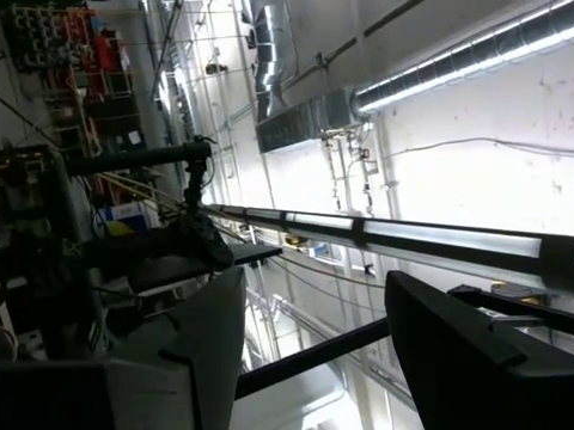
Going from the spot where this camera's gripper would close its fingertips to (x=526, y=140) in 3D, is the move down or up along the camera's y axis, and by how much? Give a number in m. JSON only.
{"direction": "up", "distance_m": 0.399}

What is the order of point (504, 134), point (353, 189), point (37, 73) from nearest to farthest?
point (504, 134), point (353, 189), point (37, 73)

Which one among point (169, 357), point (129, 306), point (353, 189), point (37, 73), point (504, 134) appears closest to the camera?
point (169, 357)

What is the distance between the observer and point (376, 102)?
2.462 metres

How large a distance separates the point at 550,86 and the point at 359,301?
2256mm

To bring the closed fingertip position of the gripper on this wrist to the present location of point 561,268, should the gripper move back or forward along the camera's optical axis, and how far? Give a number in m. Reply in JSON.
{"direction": "forward", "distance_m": 1.282}

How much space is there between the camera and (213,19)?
4.595 meters

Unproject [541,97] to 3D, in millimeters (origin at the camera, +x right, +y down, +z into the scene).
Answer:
(1237, -573, 1877)

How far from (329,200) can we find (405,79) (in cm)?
144.8

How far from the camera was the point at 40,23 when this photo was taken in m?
4.141

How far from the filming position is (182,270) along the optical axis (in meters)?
1.096

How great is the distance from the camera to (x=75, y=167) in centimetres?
99.8

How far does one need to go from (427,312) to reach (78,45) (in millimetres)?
5266

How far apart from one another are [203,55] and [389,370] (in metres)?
4.303

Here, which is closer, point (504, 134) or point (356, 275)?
point (504, 134)

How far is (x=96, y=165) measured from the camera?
1028 millimetres

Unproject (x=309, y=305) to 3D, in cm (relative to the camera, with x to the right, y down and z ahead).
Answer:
(24.9, 101.8, 436.0)

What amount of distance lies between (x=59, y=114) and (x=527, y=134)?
458.1 centimetres

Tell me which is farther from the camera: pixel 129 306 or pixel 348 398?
pixel 348 398

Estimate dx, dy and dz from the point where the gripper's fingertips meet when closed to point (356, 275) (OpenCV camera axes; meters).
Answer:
(0.609, 0.515, 3.320)

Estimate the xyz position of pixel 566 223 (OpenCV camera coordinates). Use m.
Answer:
(1.337, 0.043, 1.841)

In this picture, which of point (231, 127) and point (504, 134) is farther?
point (231, 127)

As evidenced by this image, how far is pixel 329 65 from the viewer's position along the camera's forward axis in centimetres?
329.5

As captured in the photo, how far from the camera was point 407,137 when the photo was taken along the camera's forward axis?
2.659 meters

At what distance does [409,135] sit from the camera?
2636 millimetres

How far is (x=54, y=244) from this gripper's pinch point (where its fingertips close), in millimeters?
700

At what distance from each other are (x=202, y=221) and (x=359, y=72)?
2591mm
